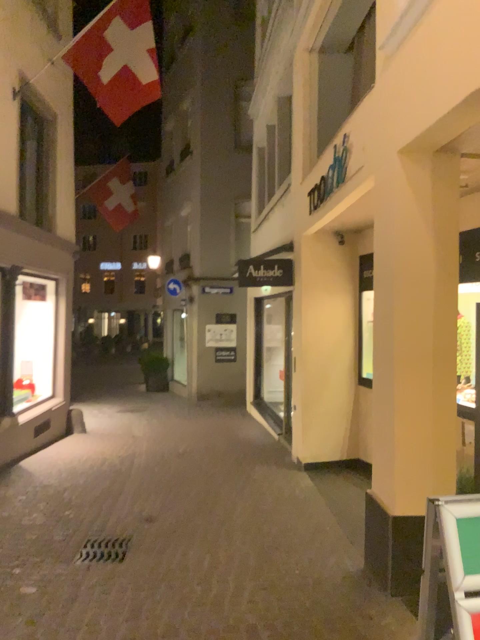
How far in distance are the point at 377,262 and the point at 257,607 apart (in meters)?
2.16

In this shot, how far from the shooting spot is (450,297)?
3.26 m

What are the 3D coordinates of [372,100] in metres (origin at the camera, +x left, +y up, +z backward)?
(-0.93, 1.48, -3.73)

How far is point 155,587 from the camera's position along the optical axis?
11.2 ft

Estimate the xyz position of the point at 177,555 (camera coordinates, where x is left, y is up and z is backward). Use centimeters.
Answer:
(45, -177, -393)

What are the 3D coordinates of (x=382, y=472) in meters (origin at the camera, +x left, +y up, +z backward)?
(-0.92, -1.02, -3.44)

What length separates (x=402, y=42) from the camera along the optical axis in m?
3.14

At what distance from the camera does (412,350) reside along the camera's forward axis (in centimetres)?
329

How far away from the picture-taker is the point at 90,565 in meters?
3.81

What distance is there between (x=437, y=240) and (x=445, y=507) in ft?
7.72

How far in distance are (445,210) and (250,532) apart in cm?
289

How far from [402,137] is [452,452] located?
1923 mm

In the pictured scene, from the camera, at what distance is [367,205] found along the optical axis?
4.05 m

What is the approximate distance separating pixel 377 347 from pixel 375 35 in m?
2.16

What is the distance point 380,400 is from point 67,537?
2785 mm

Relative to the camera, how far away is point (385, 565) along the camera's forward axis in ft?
11.2

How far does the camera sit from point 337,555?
3.87 m

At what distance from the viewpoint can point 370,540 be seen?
3596 millimetres
